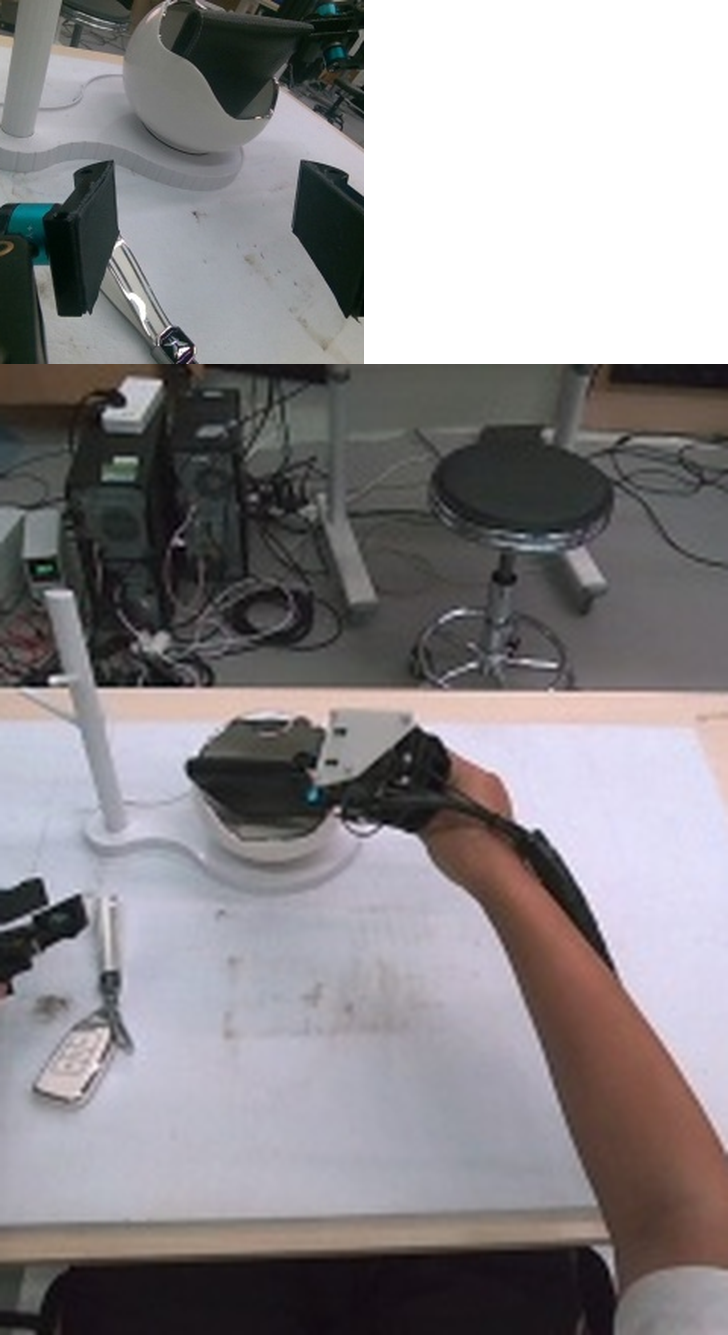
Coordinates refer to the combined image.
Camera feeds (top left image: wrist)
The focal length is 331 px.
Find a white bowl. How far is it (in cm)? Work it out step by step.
Pixel: (175, 106)
Edge pixels: (129, 44), (253, 137)
Span in pixels = √((253 − 129)² + (137 − 44)²) = 155 px
True span ≈ 12.1 cm
Distance = focal length × true span / span in pixels = 331 × 12.1 / 155 = 25.8 cm
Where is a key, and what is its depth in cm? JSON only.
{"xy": [140, 296], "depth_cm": 16.2}
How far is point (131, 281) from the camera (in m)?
0.163
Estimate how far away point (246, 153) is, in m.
0.378
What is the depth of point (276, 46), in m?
0.237
